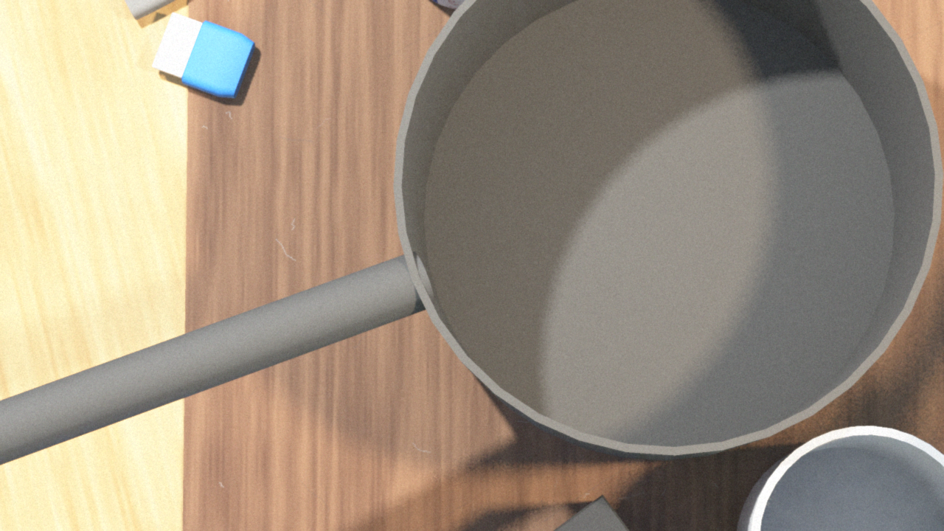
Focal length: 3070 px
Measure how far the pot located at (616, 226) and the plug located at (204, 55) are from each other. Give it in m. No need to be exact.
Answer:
0.2 meters
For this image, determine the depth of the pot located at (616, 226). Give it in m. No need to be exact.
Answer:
About 1.2 meters.
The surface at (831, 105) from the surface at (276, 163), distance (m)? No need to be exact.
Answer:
Around 0.2 meters.
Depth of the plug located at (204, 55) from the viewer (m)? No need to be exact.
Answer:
1.2 meters, roughly.
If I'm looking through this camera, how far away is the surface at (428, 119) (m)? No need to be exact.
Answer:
The camera is 1.2 meters from the surface at (428, 119).
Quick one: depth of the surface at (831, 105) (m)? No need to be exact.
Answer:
The surface at (831, 105) sits about 1.2 meters away.
